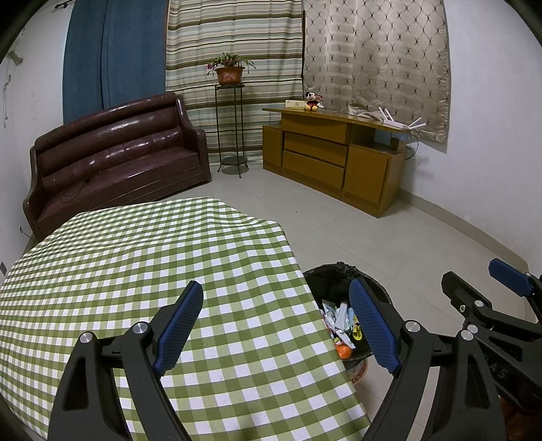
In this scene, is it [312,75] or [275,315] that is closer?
[275,315]

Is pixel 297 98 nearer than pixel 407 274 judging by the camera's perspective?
No

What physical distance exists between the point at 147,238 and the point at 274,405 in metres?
0.35

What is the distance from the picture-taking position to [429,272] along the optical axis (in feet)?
3.19

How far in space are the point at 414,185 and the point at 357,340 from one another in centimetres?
168.0

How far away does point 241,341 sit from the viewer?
196 millimetres

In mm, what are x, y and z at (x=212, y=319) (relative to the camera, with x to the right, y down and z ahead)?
(-67, 111, 219)

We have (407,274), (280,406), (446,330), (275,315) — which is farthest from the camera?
(407,274)

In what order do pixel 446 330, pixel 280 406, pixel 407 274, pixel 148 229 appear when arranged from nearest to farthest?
pixel 280 406 < pixel 148 229 < pixel 446 330 < pixel 407 274

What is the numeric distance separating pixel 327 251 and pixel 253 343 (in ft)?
3.38

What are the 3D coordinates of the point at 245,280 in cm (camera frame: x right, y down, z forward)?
(-3.3, 7.7, 26.6)

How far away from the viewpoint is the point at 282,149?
6.272 ft

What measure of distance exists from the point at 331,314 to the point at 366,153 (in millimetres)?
1204

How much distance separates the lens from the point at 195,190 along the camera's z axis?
187.3cm

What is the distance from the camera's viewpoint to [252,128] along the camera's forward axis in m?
2.15

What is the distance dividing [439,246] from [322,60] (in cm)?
197.4

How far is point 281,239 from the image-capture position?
340mm

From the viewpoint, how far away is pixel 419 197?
152.6 centimetres

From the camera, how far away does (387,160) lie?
120.2 centimetres

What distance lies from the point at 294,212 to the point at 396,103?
4.057ft

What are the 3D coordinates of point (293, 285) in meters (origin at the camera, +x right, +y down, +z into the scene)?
(0.028, 0.081, 0.260)

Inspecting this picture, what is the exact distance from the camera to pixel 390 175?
1.28 meters

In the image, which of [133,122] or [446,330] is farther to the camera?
[133,122]
